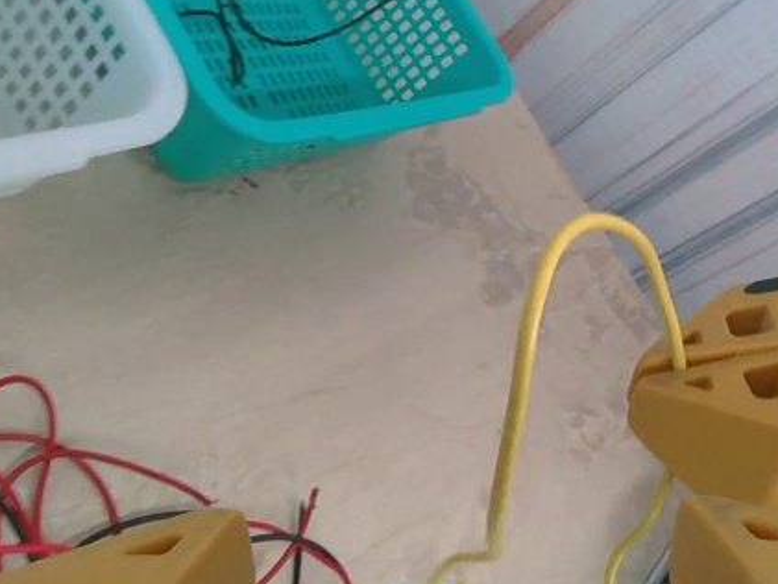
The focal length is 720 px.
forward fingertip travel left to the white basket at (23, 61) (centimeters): 28.6
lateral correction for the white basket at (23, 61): left
